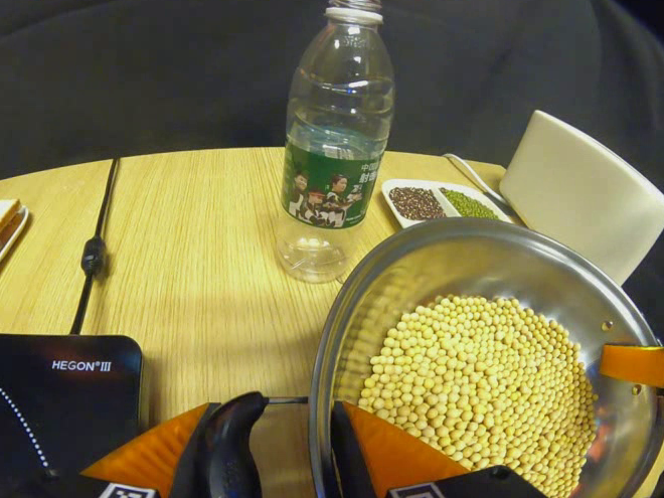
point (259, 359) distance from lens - 19.3cm
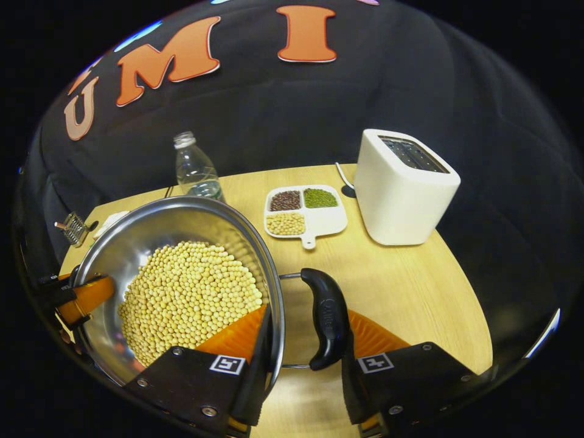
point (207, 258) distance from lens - 21.3cm
